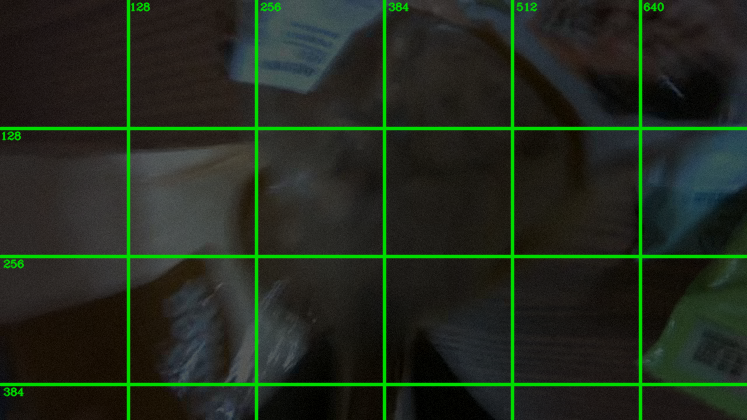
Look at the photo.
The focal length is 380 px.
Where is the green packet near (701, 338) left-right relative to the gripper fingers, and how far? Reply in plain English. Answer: Something like 9.8cm to the right.
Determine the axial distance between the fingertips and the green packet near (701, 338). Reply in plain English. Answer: Close to 1.4cm.
